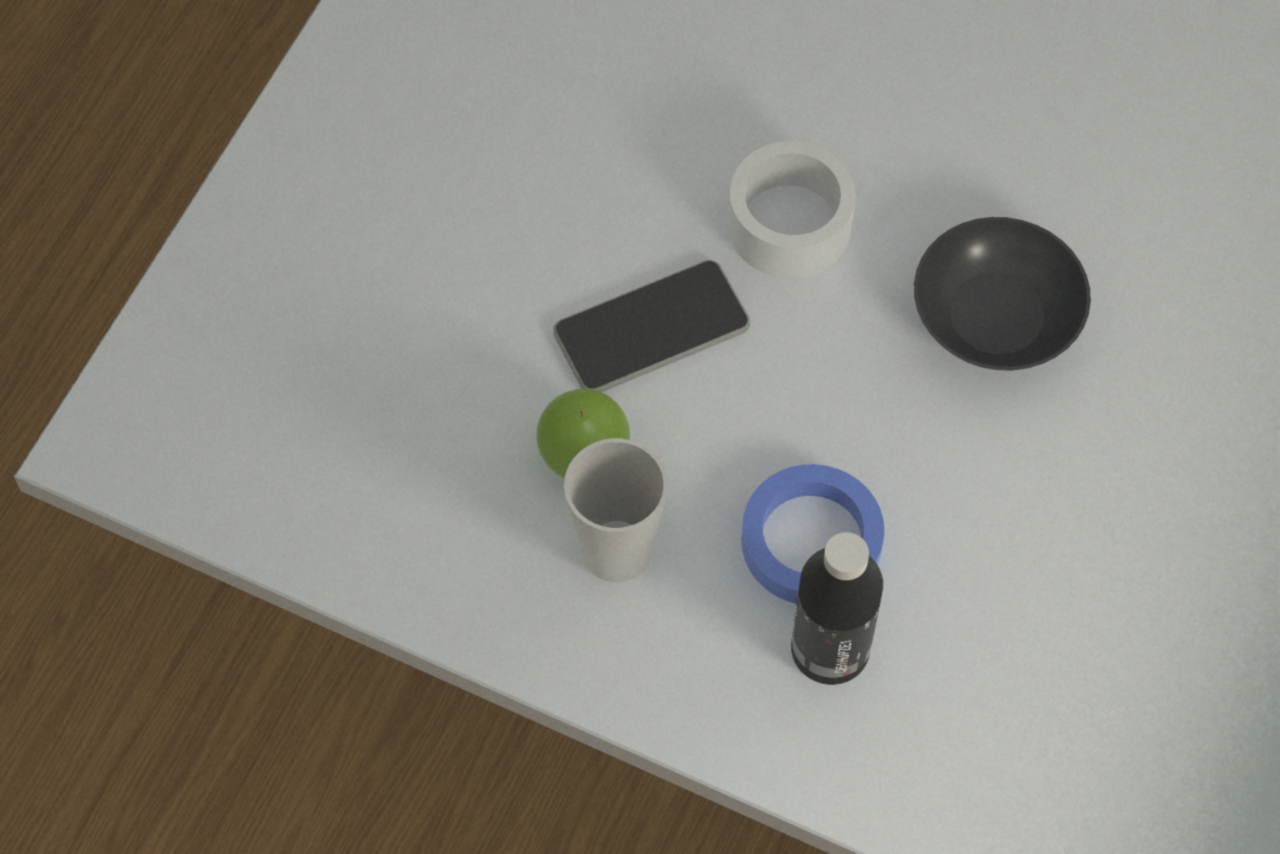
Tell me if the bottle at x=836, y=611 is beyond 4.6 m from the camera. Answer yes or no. no
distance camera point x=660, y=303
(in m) The image puts point x=660, y=303 at a depth of 2.1 m.
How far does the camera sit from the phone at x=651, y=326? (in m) The estimated depth of the phone at x=651, y=326 from the camera is 2.1 m.
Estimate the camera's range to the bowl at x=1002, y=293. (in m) The bowl at x=1002, y=293 sits 2.1 m from the camera.
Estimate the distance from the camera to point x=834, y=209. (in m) The estimated depth of point x=834, y=209 from the camera is 2.1 m.
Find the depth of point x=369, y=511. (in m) From where the picture was taken, point x=369, y=511 is about 2.0 m away.
